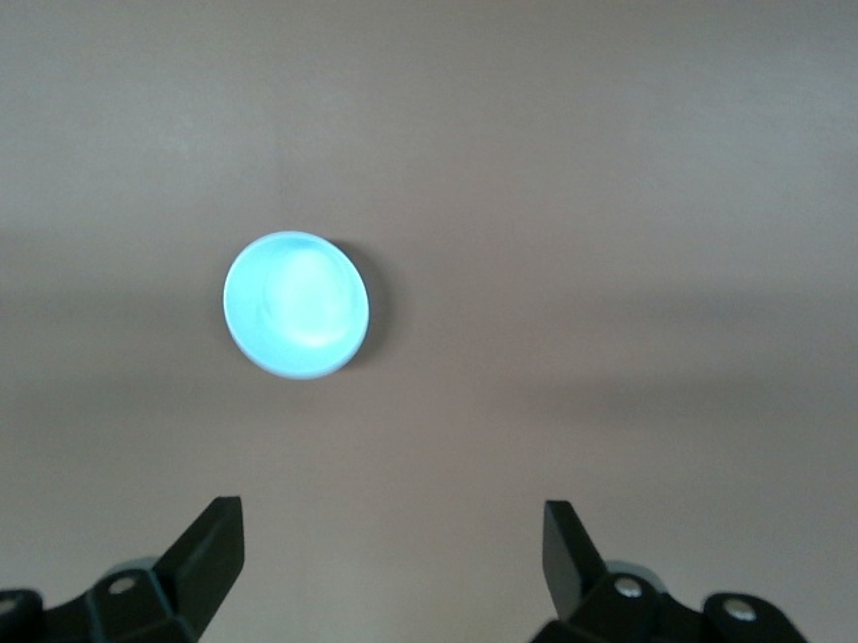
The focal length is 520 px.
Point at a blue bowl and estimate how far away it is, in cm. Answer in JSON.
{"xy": [295, 304], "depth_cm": 47.3}
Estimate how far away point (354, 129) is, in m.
0.438
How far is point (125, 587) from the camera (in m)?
0.104
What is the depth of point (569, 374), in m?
0.475
